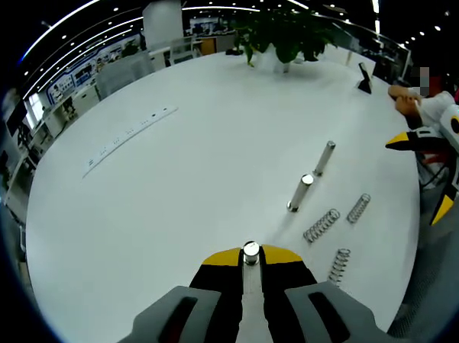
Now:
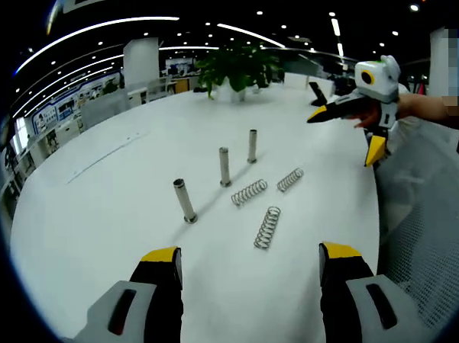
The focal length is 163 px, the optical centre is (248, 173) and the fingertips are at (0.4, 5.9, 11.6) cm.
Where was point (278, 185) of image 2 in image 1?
[348, 216]
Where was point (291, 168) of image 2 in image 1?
[358, 192]
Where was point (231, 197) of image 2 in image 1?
[304, 231]
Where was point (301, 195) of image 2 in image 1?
[367, 229]
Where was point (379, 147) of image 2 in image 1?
[447, 210]
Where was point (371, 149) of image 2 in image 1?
[441, 209]
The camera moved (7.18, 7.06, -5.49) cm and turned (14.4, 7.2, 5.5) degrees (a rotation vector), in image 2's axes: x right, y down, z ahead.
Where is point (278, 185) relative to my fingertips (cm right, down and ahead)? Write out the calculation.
Match in image 1: (348, 216)
Lens distortion: too large to triangulate
Depth by eye ≈ 22.6 cm
Right of the camera = (x − centre x) × depth / focal length = (278 − 248) × 22.6 / 163 = 4.2 cm
Down from the camera = (y − centre y) × depth / focal length = (185 − 173) × 22.6 / 163 = 1.7 cm
Offset = (right, down, depth) − fingertips = (4.2, 1.7, 22.6) − (0.4, 5.9, 11.6) = (3.8, -4.2, 11.0) cm
If I closed now, would that point be between the fingertips? no
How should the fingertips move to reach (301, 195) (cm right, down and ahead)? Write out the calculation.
Match in image 1: (367, 229)
Lens distortion: too large to triangulate
Depth by eye ≈ 22.1 cm
Right of the camera ≈ 7.5 cm
Down from the camera ≈ 3.1 cm
Offset = (right, down, depth) − fingertips = (7.5, 3.1, 22.1) − (0.4, 5.9, 11.6) = (7.1, -2.8, 10.5) cm
If I closed now, would that point be between the fingertips? no
